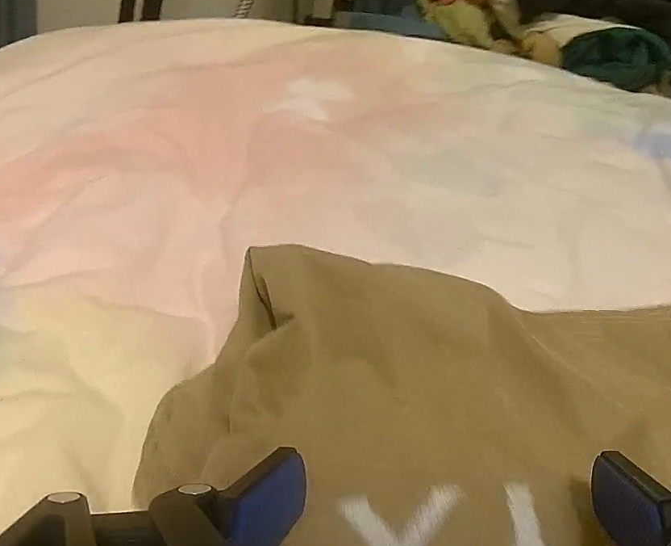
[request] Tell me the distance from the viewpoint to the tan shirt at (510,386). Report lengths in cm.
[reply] 19.5cm.
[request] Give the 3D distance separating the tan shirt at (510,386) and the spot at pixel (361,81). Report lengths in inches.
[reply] 13.8in.
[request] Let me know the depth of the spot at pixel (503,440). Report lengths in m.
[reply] 0.180m.
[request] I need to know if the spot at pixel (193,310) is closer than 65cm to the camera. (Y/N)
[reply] Y.
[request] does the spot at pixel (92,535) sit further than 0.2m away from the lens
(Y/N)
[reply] N.
